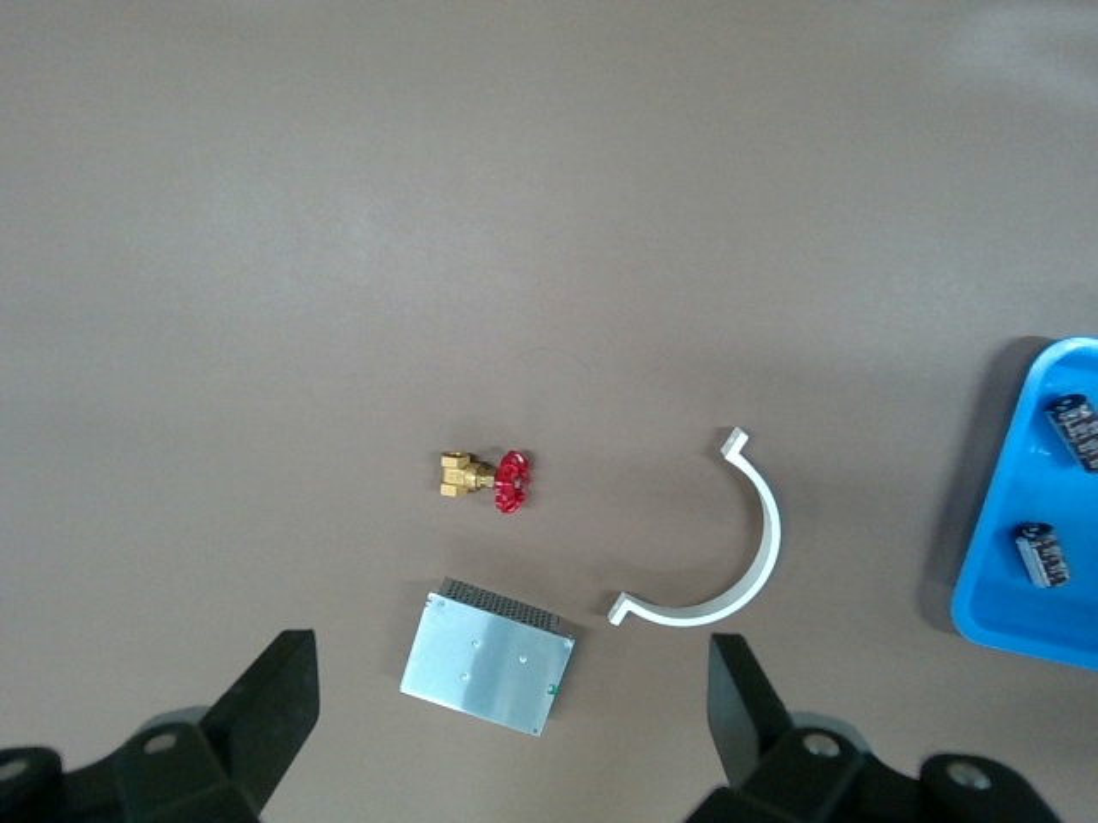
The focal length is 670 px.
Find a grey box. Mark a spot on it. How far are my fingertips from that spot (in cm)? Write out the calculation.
Where the fingertips would meet: at (512, 670), depth ≈ 16.4 cm
Grey box: at (489, 655), depth ≈ 56.5 cm
Ahead = object depth - fingertip depth = 56.5 - 16.4 = 40.1 cm
Right of the fingertips ≈ -4.5 cm
Down from the fingertips ≈ 14.0 cm
Straight-line distance = √(ahead² + right² + down²) = √(40.1² + (-4.5)² + 14.0²) = 42.7 cm
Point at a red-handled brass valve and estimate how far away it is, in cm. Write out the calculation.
Location: (467, 475)
Edge pixels: (441, 482), (527, 482)
Size in pixels = 527 - 441 = 86 px
Physical size ≈ 7.2 cm
Depth = focal length × physical size / size in pixels = 670 × 7.2 / 86 = 56.1 cm
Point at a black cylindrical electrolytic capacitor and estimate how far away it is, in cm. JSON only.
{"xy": [1073, 415], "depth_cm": 52.4}
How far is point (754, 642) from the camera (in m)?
0.591
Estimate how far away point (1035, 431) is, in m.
0.549
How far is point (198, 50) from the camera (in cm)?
53.3
